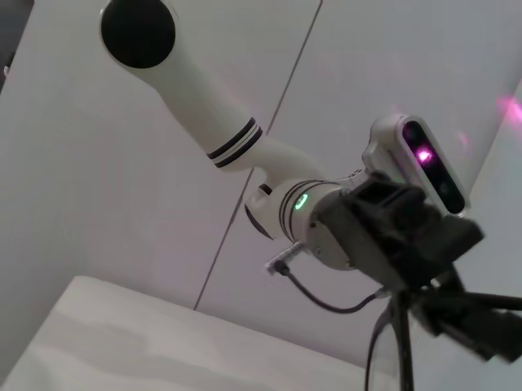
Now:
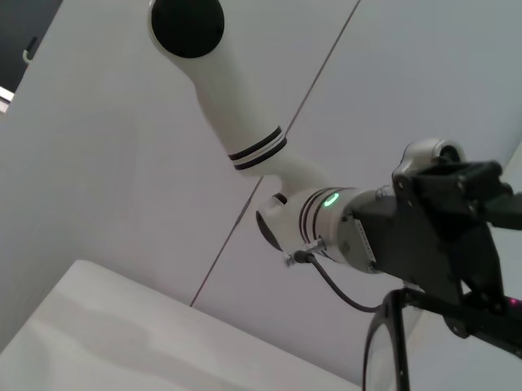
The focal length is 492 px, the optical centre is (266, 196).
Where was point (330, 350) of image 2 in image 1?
[339, 337]
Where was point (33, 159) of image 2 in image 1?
[18, 180]
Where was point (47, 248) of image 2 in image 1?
[44, 267]
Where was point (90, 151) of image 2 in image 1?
[74, 166]
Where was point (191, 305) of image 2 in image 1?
[194, 308]
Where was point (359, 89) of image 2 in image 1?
[339, 73]
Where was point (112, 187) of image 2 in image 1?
[102, 200]
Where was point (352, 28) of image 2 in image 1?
[325, 12]
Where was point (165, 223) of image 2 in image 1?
[160, 230]
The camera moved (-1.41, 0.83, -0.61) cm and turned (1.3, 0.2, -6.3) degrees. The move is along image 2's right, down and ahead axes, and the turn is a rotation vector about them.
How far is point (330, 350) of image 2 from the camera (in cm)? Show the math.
In image 1: (339, 337)
Lens distortion: small
Corrected for the turn = (339, 337) rotated by (-1.3, -0.2, 6.3) degrees = (321, 356)
Shift in x = 321 − 330 = -9 px, too small to triangulate
Depth by eye ≈ 76.1 cm
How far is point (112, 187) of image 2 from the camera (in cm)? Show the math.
In image 1: (102, 200)
Lens distortion: small
Corrected for the turn = (102, 200) rotated by (-1.3, -0.2, 6.3) degrees = (100, 193)
Shift in x = 100 − 112 = -12 px
Pixels from centre = 100 − 266 = -166 px
Depth = (focal length × move right − pixels from centre × move ahead) / shift = (492 × (-1.41) − (-166) × (-0.61)) / (-12) = (-693.72 − 101.26) / (-12) = -794.98 / (-12) = 66.2 cm
